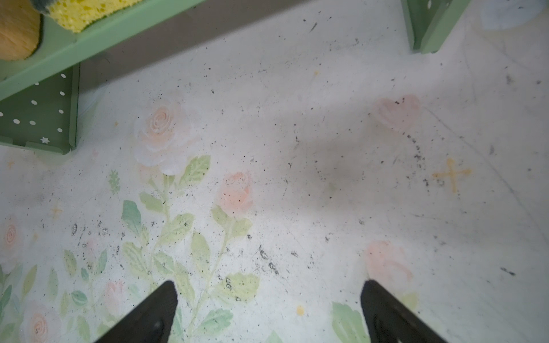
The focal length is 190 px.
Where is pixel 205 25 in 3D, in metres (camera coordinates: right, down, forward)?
(-0.085, -0.196, 0.258)

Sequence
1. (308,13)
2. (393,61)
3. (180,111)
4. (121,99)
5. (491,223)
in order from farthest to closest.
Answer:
(121,99), (180,111), (308,13), (393,61), (491,223)

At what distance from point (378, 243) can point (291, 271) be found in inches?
3.33

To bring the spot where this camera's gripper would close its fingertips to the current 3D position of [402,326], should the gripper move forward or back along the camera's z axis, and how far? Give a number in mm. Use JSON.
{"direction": "back", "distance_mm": 29}

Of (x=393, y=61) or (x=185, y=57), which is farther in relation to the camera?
(x=185, y=57)

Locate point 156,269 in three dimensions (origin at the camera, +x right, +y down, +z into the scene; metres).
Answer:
(-0.142, 0.105, 0.244)

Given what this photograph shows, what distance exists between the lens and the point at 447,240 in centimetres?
15.6

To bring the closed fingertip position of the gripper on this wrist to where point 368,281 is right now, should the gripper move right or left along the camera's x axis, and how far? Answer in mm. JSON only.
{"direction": "right", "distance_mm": 48}

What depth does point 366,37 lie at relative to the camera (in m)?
0.19

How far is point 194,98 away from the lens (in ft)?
0.83

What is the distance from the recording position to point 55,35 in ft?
0.43

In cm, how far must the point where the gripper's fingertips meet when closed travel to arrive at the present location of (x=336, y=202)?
11.7

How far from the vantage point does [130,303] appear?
253mm

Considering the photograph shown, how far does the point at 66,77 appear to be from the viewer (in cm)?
32.7

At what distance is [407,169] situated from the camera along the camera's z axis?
0.17 m

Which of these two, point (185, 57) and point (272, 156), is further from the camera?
point (185, 57)

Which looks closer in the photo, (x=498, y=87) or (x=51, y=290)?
(x=498, y=87)

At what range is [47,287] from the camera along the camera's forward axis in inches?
12.23

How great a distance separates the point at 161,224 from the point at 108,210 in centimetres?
10.3

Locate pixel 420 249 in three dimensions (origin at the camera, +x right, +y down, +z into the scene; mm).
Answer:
(127, 53, 161)

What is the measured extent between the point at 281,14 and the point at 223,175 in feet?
0.62

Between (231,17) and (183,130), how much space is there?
0.488 feet

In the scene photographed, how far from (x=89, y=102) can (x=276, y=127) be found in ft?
1.09

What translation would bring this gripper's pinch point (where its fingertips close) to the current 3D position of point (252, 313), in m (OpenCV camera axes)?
(-0.016, 0.078, 0.106)

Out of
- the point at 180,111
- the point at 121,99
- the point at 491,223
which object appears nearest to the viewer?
the point at 491,223

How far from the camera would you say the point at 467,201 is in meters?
0.15

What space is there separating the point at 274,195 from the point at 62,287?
1.210 feet
